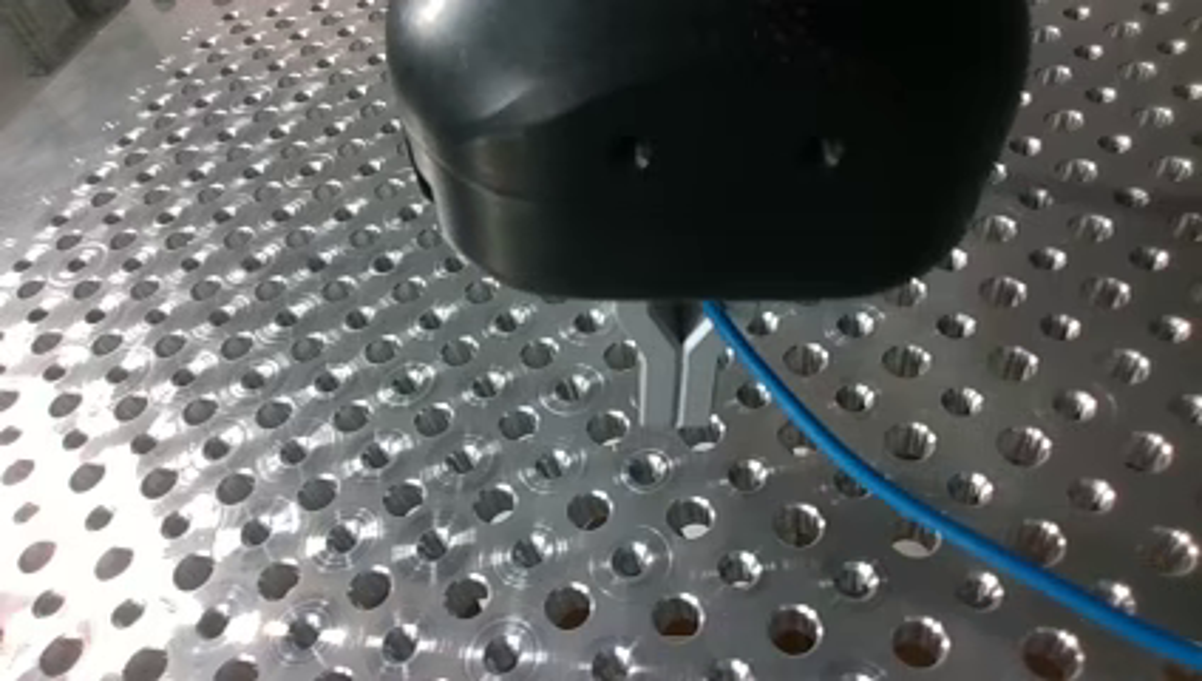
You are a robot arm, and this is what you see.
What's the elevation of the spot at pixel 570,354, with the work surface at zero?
It's 0.0 cm up.
